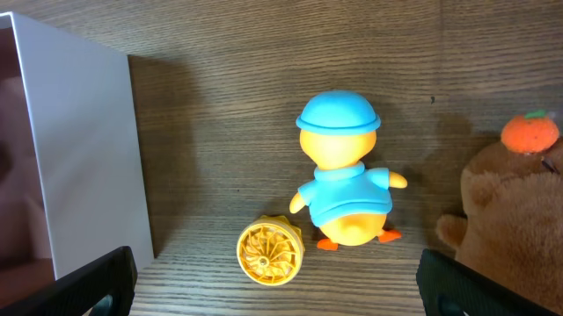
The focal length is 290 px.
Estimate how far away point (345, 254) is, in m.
0.226
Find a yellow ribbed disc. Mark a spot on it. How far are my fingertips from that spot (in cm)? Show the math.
Where the fingertips would meet: pixel (278, 261), depth ≈ 9.5 cm
Yellow ribbed disc: pixel (269, 251), depth ≈ 21.3 cm
Ahead = object depth - fingertip depth = 21.3 - 9.5 = 11.8 cm
Right of the fingertips ≈ -0.7 cm
Down from the fingertips ≈ 3.6 cm
Distance = √(ahead² + right² + down²) = √(11.8² + (-0.7)² + 3.6²) = 12.4 cm
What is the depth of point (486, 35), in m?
0.192
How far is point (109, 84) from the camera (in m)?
0.229
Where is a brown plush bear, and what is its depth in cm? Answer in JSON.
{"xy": [505, 219], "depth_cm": 14.7}
